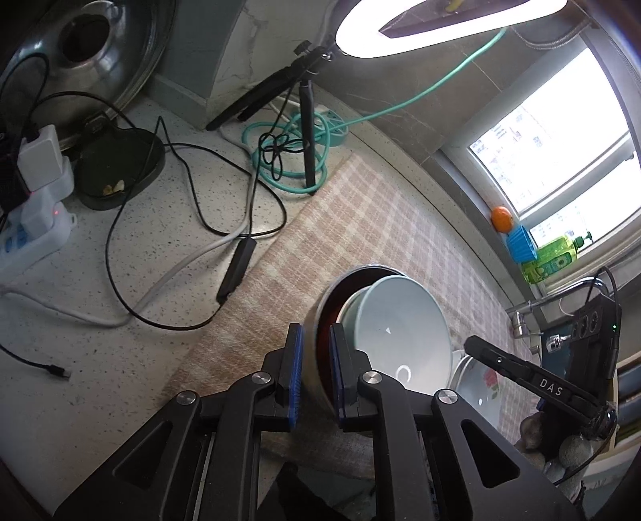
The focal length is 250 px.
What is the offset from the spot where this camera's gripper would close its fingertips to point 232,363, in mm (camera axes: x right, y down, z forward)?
(-70, 47, 56)

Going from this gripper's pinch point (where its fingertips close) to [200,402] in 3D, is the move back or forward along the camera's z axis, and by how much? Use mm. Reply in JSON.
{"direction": "back", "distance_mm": 66}

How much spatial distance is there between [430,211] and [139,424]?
2.109ft

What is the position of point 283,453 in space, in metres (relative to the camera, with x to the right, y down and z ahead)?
(-0.030, 0.169, 0.173)

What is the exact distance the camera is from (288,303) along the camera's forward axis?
23.6 centimetres

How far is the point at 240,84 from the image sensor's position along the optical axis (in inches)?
12.36

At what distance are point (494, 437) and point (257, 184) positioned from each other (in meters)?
0.34

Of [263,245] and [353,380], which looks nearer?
[353,380]

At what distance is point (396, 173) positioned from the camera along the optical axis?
52.8 cm

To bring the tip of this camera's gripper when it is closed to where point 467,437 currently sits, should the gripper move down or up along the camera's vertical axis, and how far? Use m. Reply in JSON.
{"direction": "down", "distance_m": 0.016}

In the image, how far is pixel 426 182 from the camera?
1.722 feet

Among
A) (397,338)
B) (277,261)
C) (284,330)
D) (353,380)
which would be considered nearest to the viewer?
(353,380)

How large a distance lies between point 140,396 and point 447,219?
2.244ft

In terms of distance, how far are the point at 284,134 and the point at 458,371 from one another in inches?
15.36

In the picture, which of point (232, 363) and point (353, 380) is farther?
point (232, 363)

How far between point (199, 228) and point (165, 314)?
0.10 meters

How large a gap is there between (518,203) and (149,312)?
0.91 metres

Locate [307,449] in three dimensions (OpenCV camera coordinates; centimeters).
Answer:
(-0.8, 17.2, 18.4)

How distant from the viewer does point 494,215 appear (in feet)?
1.73

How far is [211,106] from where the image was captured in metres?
0.28

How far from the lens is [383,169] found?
1.657ft

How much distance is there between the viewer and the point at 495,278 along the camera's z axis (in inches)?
23.92

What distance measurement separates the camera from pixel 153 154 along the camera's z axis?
23.9 cm

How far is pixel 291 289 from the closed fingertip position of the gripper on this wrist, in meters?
0.12

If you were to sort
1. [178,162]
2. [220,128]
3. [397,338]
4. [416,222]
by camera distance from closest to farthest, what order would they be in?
[397,338]
[178,162]
[220,128]
[416,222]

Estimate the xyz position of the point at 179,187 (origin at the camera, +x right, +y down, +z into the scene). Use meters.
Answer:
(-0.166, -0.096, 0.256)

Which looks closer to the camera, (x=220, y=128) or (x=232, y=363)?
(x=232, y=363)
